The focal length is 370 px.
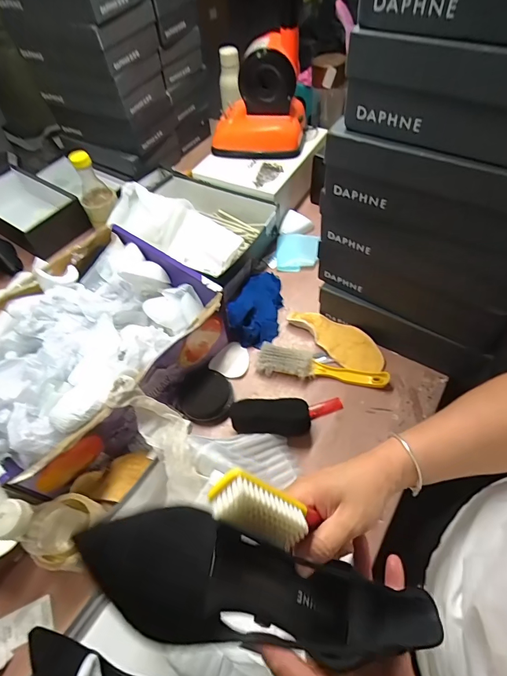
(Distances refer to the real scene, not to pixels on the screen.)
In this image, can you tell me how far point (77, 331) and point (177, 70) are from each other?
728mm

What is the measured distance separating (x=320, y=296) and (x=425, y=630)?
1.700ft

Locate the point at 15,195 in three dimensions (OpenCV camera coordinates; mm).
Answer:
(-654, -393, 1031)

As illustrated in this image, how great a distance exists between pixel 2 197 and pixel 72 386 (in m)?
0.760

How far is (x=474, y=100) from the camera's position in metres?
0.353

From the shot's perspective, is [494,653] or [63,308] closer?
[494,653]

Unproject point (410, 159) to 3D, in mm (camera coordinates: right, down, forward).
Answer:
(174, -198, 414)

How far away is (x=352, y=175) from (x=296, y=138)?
0.463 meters

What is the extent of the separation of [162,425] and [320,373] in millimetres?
286

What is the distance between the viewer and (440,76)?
1.174 ft

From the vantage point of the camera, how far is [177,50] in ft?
3.181

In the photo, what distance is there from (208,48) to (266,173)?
386mm

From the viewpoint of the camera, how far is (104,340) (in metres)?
0.629

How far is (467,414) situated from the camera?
1.135 feet

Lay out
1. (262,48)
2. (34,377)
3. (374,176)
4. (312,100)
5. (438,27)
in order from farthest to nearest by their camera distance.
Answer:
(312,100) → (262,48) → (34,377) → (374,176) → (438,27)

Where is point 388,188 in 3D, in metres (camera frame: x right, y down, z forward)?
(0.162, -0.180, 0.450)

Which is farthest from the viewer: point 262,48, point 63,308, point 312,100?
point 312,100

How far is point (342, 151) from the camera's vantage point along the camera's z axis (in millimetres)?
447

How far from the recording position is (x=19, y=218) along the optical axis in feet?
3.476

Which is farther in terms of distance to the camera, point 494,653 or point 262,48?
point 262,48

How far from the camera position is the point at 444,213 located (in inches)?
17.11

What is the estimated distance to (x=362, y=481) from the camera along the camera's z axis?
1.056 ft

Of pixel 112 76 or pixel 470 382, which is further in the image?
pixel 112 76
